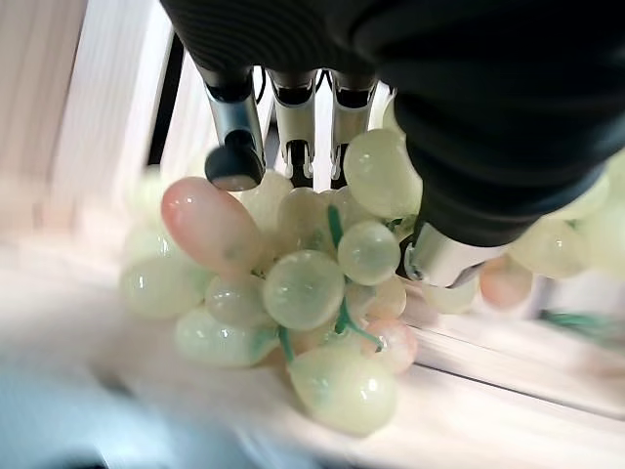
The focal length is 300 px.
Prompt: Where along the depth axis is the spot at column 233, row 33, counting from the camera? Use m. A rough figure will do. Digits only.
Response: 0.06

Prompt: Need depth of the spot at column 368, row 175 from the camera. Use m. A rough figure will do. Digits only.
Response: 0.11

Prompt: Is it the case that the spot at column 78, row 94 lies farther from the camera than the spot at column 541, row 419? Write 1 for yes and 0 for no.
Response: 1

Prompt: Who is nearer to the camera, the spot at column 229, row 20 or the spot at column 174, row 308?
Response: spot at column 229, row 20

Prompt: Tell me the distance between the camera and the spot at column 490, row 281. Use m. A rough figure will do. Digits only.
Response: 0.14

